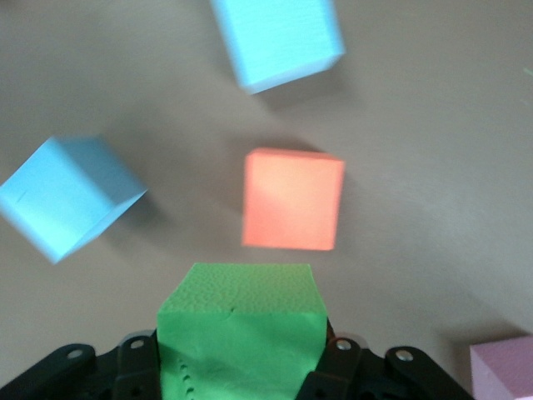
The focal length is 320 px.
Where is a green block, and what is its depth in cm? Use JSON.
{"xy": [238, 321], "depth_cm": 11.2}
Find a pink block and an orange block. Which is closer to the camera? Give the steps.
Pink block: pixel (503, 370), depth ≈ 27.0 cm
Orange block: pixel (292, 197), depth ≈ 21.3 cm
Depths: 21.3 < 27.0
Answer: orange block
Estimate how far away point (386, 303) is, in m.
0.293
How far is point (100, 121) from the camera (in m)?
0.263
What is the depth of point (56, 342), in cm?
31.7
